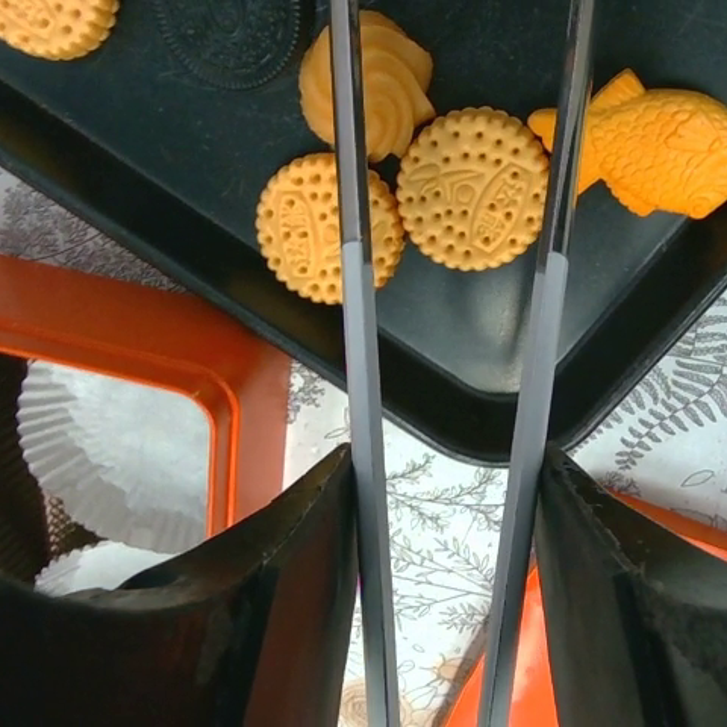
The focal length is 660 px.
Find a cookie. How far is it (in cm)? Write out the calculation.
Position in the image: (473, 188)
Edges: (471, 108), (471, 270)
Size in pixels = 270 - 108 = 162 px
Real size ~ 4.8 cm
Depth = focal length * real size / size in pixels = 660 * 4.8 / 162 = 19.6 cm
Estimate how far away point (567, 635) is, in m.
0.094
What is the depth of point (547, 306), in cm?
12.7
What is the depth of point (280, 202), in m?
0.209
